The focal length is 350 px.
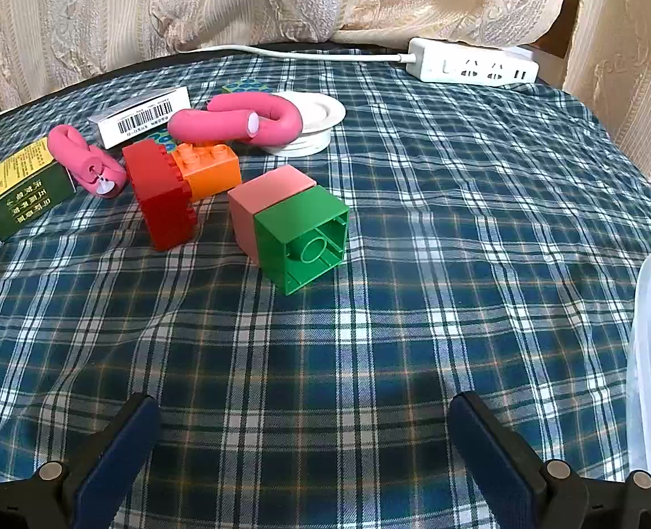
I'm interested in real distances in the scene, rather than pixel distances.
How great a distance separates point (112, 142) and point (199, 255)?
10.9cm

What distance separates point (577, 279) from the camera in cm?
15.3

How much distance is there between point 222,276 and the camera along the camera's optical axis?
0.14m

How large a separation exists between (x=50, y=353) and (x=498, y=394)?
187 millimetres

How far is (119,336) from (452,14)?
406 mm

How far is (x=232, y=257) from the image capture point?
0.15m

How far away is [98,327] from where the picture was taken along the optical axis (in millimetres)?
126

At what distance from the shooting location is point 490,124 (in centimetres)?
26.4

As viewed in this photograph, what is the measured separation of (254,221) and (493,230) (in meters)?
0.12

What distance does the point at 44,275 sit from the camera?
5.55 inches

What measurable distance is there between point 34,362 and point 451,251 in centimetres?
20.2

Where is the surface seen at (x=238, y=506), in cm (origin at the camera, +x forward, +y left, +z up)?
(8.7, 2.6, -7.5)

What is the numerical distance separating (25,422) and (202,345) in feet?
0.28

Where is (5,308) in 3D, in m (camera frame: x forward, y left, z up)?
(0.126, 0.170, -0.019)

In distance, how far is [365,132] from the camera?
9.12 inches

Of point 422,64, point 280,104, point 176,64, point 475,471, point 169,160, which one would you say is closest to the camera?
point 475,471

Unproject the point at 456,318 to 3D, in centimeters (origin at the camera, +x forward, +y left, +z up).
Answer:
(13.6, -5.4, -2.1)

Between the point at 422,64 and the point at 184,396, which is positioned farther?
the point at 422,64

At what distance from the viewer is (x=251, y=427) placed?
105mm

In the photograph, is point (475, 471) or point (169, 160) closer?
point (475, 471)

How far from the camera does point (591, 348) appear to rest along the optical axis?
0.13 meters

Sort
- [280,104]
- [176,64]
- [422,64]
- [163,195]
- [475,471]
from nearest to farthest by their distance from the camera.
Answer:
[475,471] < [163,195] < [280,104] < [422,64] < [176,64]

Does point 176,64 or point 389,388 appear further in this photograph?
point 176,64
